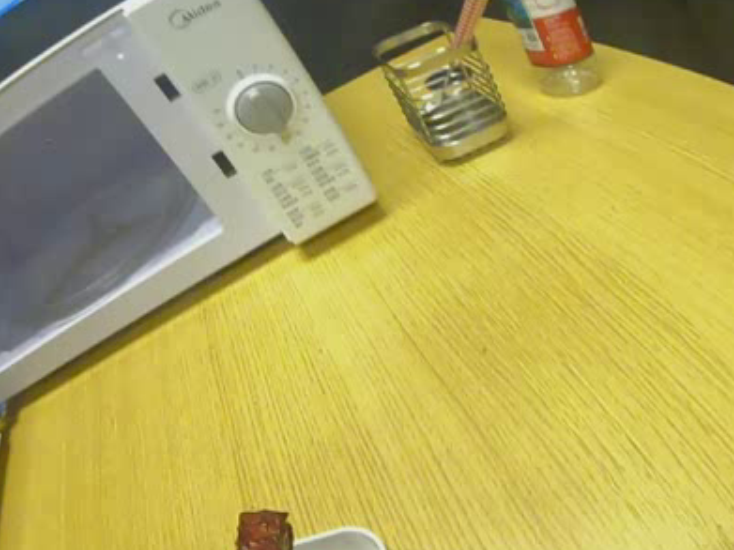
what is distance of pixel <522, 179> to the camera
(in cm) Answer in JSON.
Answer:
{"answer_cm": 41.7}
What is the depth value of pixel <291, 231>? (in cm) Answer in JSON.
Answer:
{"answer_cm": 44.4}
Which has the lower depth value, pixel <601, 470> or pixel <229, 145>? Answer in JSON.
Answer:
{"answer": "pixel <601, 470>"}
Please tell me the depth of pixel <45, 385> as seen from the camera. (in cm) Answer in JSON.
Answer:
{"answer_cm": 48.6}
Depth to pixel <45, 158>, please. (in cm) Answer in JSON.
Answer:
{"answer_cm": 39.1}
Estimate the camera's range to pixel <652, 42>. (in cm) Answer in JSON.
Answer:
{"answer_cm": 71.9}
